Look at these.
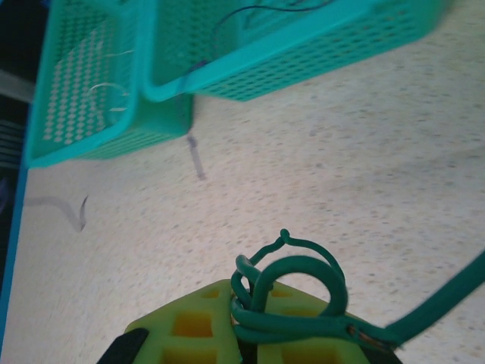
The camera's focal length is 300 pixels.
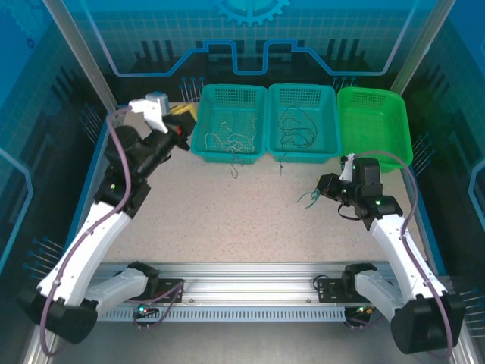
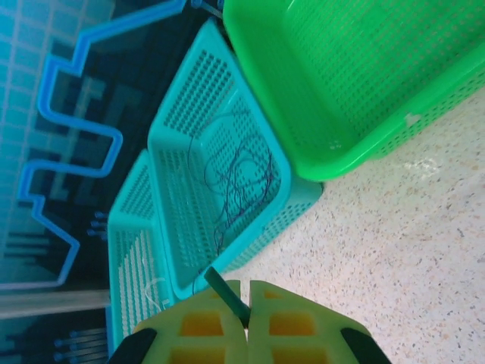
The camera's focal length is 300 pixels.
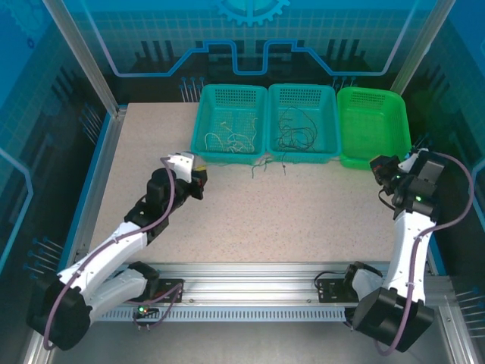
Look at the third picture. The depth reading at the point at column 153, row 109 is 57.5 centimetres.
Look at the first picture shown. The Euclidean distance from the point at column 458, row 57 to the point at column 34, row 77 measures 92.4 centimetres.
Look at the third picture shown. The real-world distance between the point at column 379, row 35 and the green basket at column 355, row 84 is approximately 5.8 centimetres.
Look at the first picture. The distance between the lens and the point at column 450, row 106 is 21.4 centimetres.
